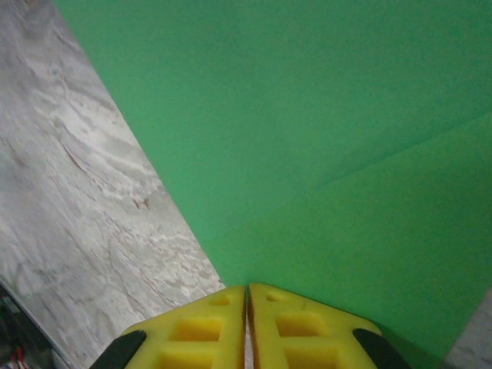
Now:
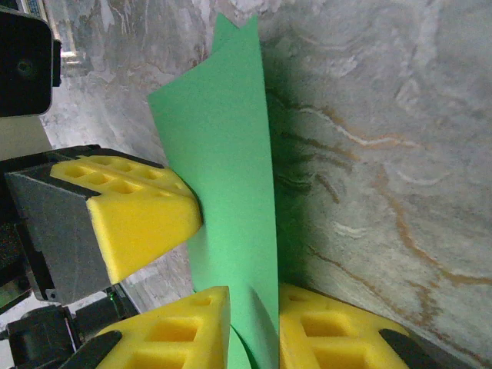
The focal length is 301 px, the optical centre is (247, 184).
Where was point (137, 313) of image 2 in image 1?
[38, 330]
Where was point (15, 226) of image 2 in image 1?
out of view
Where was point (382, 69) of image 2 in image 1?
out of view
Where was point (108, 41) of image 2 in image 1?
out of view
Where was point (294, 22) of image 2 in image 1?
out of view
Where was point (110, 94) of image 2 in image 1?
[35, 12]
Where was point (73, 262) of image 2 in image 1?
out of view
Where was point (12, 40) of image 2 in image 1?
out of view
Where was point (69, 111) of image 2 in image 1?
out of view
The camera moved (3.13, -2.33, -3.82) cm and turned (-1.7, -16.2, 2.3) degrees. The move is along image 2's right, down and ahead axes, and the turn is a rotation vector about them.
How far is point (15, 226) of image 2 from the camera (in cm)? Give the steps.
Match in image 1: out of view, so can't triangulate
Depth ≈ 12.5 cm
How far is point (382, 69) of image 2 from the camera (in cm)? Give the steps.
Match in image 1: out of view, so can't triangulate
Depth ≈ 5.3 cm
